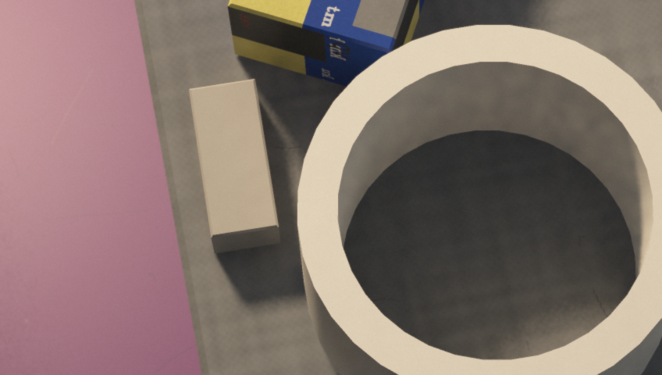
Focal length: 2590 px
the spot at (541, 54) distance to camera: 25.1 in
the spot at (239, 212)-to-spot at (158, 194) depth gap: 36.4 in
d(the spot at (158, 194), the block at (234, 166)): 36.3 in
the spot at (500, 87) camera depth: 25.7 in
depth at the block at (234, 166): 26.2 in
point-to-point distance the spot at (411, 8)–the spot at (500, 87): 1.4 in
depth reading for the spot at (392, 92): 25.0 in
